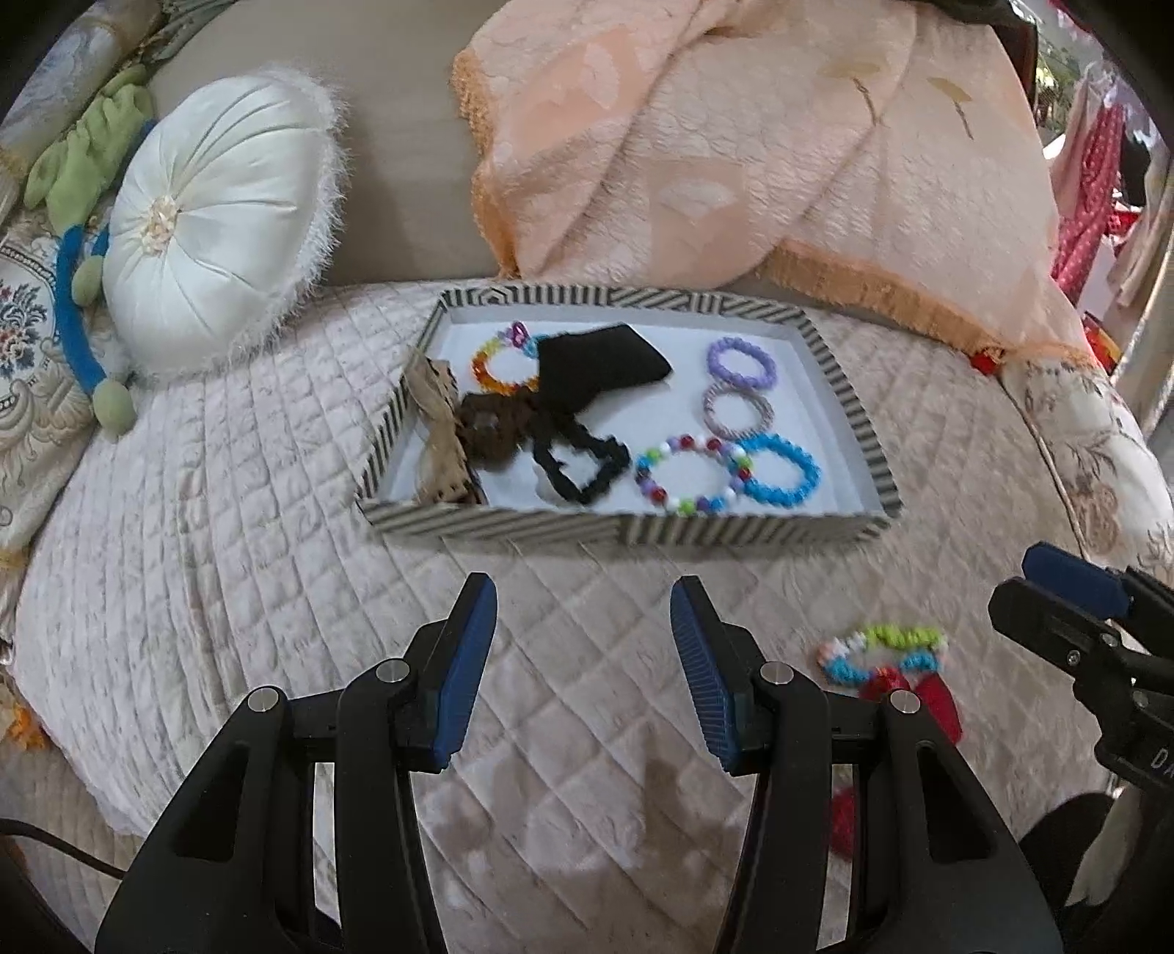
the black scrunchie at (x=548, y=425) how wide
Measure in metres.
Around 0.055 metres, I'd say.
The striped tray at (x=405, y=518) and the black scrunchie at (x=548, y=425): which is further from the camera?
That would be the black scrunchie.
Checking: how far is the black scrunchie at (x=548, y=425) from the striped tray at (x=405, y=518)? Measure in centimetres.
They're about 10.3 centimetres apart.
